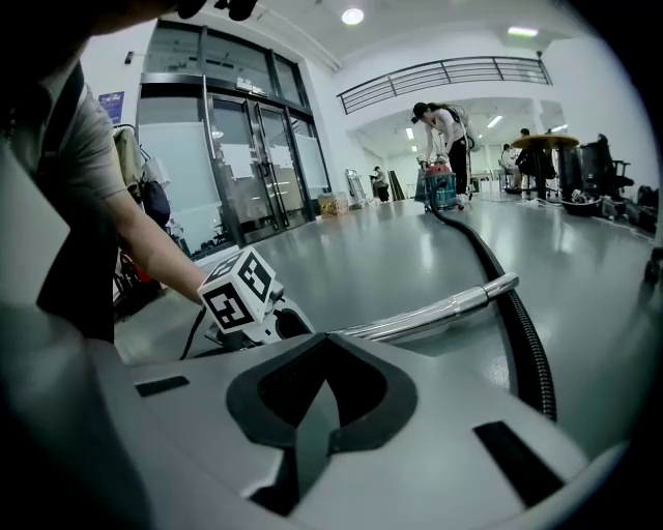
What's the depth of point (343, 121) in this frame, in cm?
Approximately 380.0 cm.
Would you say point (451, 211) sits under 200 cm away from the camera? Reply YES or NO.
YES
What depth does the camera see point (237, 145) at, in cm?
185.9 cm or so.
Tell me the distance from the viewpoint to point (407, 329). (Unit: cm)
24.5 cm, roughly.
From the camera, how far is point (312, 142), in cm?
It's 324.9 cm away.
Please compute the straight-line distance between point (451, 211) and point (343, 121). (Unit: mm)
Just about 4622 mm.
